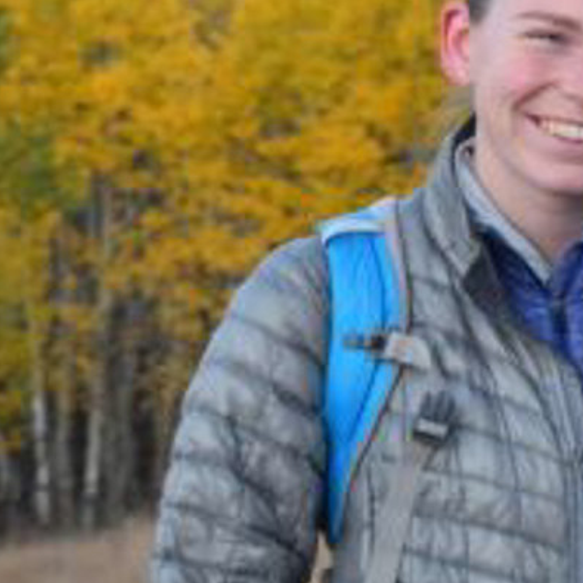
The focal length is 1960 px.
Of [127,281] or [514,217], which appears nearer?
[514,217]

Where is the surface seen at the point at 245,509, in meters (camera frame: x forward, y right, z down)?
(2.17, -0.05, 0.24)

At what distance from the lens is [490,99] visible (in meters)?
2.23

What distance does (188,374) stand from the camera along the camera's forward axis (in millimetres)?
29249

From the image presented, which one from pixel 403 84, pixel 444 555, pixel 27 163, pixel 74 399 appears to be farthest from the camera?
pixel 74 399

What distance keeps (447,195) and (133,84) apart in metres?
24.2

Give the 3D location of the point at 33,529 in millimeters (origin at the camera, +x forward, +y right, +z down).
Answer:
(29482, -3851, 3548)

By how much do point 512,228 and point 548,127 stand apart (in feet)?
0.40

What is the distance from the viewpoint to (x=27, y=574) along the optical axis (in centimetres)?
2005

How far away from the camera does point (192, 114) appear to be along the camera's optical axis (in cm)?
2605

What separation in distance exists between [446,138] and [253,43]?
24522 millimetres

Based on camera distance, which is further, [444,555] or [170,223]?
[170,223]

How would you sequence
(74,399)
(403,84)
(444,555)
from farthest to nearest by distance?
(74,399)
(403,84)
(444,555)

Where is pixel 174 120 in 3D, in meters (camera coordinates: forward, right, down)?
(26.18, -1.55, -2.28)

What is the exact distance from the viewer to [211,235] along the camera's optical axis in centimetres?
2633

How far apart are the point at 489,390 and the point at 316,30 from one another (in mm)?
24846

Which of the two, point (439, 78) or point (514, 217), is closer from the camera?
point (514, 217)

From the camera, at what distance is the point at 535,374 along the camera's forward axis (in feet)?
7.03

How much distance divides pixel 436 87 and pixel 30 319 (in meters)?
6.47

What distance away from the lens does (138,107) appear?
26.3 m

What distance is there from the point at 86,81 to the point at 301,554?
24.3m

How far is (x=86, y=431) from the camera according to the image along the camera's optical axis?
39530mm

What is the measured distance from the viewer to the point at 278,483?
215cm
